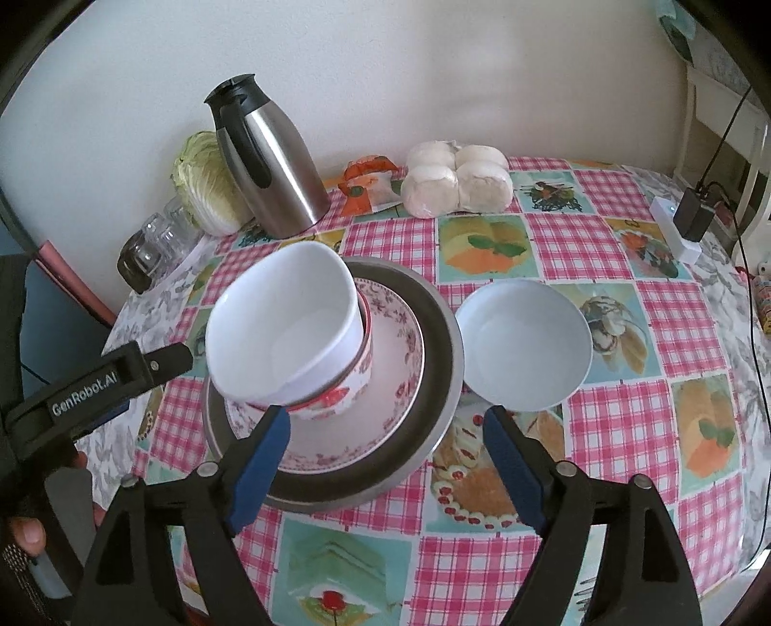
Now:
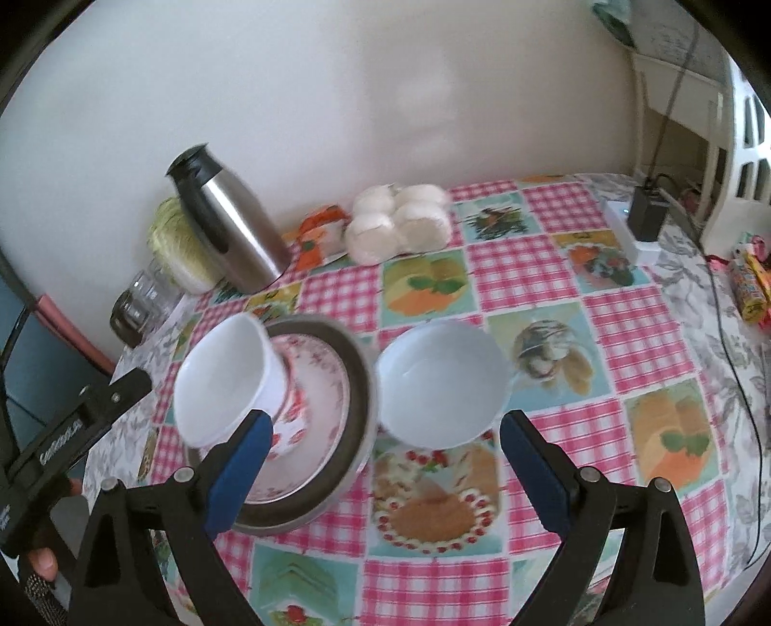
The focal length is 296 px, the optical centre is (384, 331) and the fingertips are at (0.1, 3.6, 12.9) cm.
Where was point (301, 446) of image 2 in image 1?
[361, 404]
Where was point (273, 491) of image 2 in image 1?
[325, 458]
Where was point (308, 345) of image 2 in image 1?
[367, 290]
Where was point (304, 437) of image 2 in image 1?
[365, 394]
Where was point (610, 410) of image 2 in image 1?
[660, 390]
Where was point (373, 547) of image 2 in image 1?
[431, 522]
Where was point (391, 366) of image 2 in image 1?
[468, 319]
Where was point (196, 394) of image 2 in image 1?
[236, 334]
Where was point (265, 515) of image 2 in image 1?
[312, 487]
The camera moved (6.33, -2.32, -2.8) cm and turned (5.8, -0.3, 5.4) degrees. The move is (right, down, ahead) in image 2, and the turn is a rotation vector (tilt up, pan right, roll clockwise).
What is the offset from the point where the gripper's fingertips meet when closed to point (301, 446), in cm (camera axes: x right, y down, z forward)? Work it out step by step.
Same point in image 1: (361, 404)
Lens distortion: too large to triangulate
Depth by eye ~ 25.8 cm
Right of the camera ~ -7.8 cm
Down from the camera ~ 10.9 cm
Offset = (right, down, depth) - fingertips = (-7.8, 10.9, 25.8) - (0.1, 3.6, 12.9) = (-7.9, 7.3, 12.9) cm
Between the fingers? no
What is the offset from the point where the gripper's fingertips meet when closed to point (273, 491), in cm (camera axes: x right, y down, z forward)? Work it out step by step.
Same point in image 1: (325, 458)
Lens distortion: too large to triangulate
Depth by eye ~ 21.7 cm
Right of the camera ~ -9.6 cm
Down from the camera ~ 14.0 cm
Offset = (right, down, depth) - fingertips = (-9.6, 14.0, 21.7) - (0.1, 3.6, 12.9) = (-9.7, 10.4, 8.8) cm
Between the fingers? no
